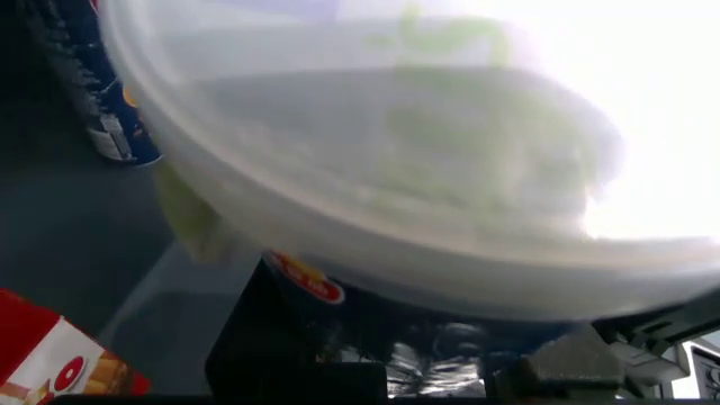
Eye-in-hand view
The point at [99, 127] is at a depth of 11.4 inches.
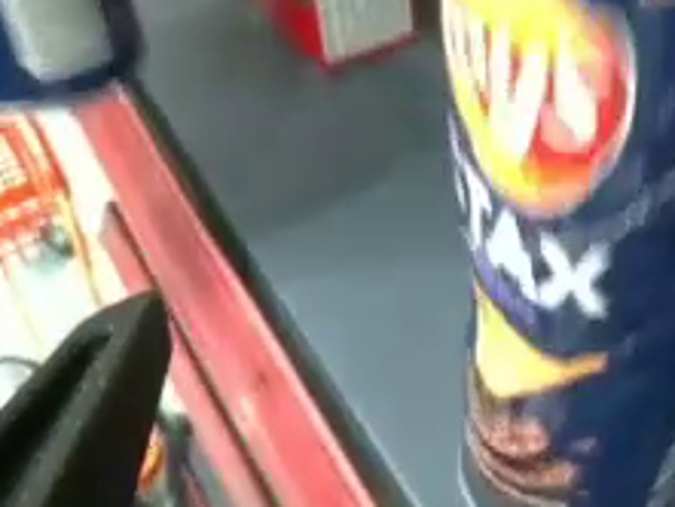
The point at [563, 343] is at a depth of 7.8 inches.
